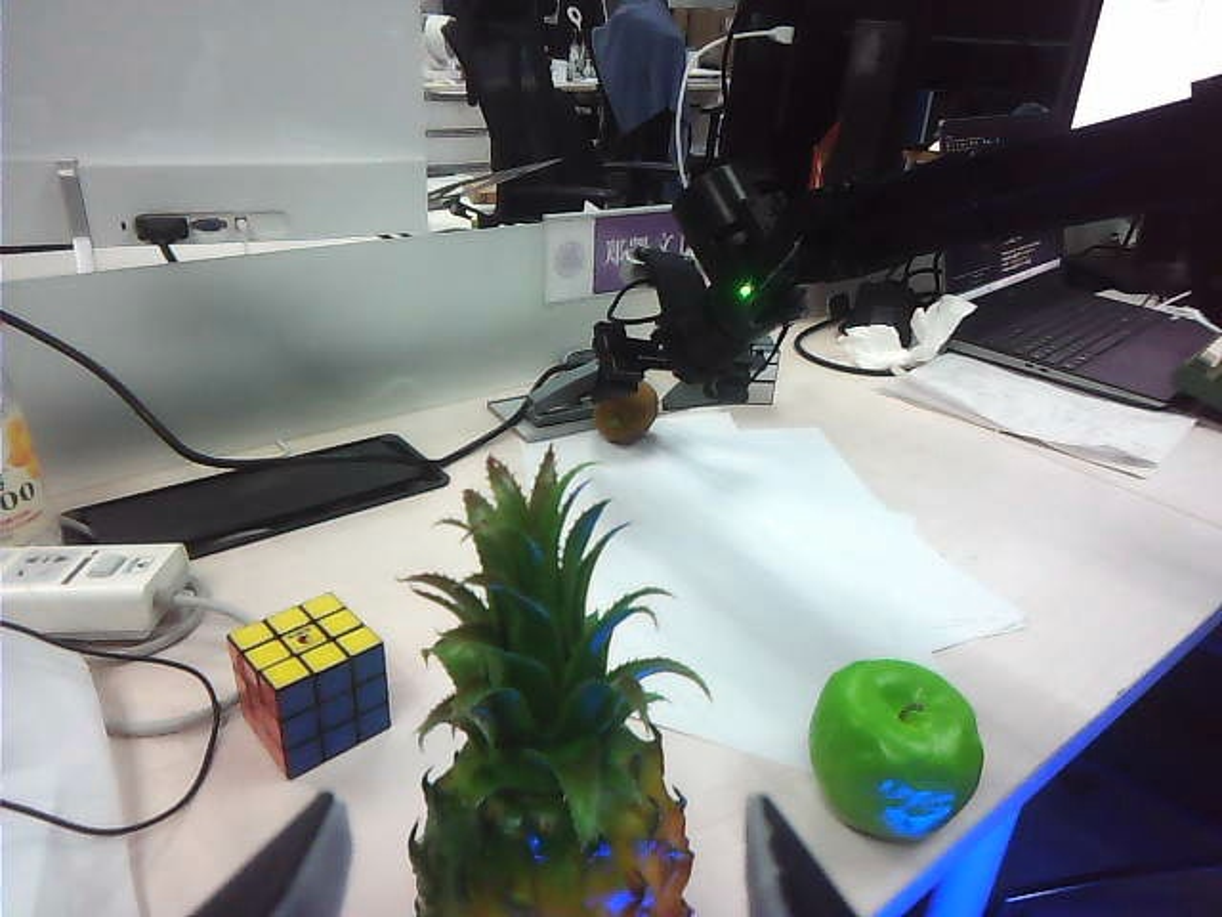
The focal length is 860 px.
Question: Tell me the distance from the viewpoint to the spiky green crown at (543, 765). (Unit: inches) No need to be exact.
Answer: 10 in.

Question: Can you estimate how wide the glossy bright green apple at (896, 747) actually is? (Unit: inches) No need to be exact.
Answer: 3 in.

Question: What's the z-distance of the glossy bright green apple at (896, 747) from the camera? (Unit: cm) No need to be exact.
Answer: 39 cm.

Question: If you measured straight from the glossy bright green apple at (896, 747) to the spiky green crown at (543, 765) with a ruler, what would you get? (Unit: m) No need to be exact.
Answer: 0.20 m.

